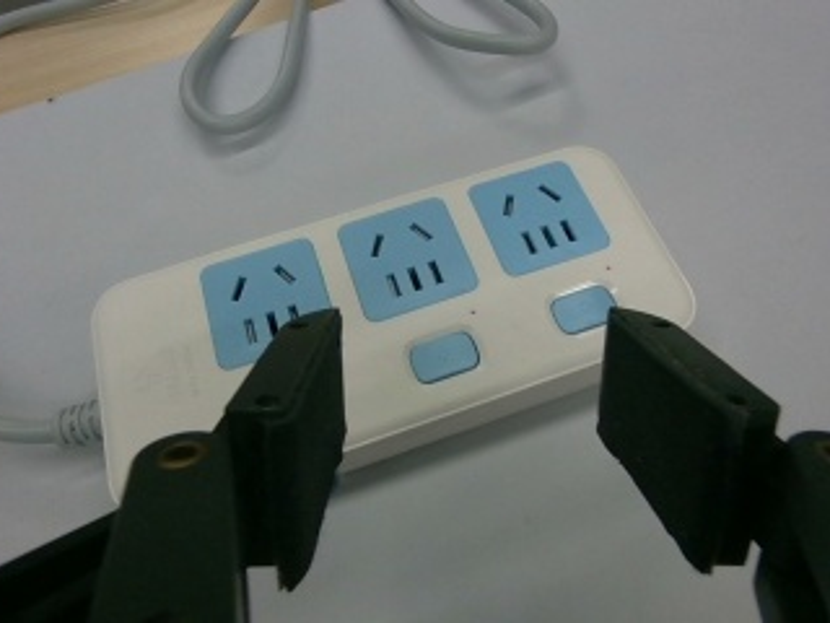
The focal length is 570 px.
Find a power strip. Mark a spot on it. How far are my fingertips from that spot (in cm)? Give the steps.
Where the fingertips would meet: at (475, 349), depth ≈ 11.4 cm
Power strip: at (475, 271), depth ≈ 16.5 cm
Forward = object depth − fingertip depth = 16.5 − 11.4 = 5.1 cm
Right of the fingertips ≈ 0.4 cm
Down from the fingertips ≈ -1.9 cm
Straight-line distance = √(forward² + right² + down²) = √(5.1² + 0.4² + (-1.9)²) = 5.5 cm
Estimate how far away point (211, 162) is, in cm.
22.2
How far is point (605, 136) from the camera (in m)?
0.22
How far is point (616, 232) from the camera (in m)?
0.17
